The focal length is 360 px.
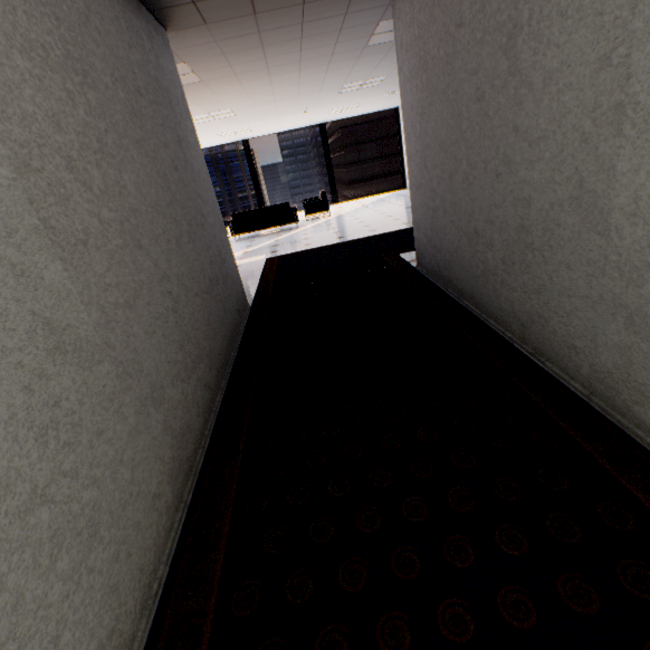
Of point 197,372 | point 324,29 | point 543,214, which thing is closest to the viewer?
point 543,214

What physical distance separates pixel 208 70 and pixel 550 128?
489cm

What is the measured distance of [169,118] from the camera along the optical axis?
3047mm

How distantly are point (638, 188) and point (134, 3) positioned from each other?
12.0 feet

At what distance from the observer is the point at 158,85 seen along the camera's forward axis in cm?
294

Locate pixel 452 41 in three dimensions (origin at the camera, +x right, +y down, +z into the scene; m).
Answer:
(0.95, -2.11, 2.64)

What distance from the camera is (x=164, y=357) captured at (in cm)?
203

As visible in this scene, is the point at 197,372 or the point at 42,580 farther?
the point at 197,372

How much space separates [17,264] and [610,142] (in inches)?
92.0

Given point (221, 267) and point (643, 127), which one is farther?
point (221, 267)

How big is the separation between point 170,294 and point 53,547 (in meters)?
1.51

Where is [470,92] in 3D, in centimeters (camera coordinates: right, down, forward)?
(105, -167, 255)

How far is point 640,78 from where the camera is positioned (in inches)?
53.0

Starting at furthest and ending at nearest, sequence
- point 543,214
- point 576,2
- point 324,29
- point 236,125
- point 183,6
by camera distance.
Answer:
point 236,125 → point 324,29 → point 183,6 → point 543,214 → point 576,2

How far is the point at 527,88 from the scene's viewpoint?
77.4 inches

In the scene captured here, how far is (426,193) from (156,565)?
3.86 meters

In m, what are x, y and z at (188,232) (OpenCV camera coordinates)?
(-1.11, -0.75, 2.90)

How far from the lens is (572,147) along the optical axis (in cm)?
174

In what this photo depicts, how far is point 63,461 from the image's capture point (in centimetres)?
118

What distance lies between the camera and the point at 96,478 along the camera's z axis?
4.30 feet

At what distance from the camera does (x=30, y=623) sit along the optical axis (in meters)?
0.96

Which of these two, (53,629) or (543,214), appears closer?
(53,629)

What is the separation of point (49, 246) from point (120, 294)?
42 centimetres
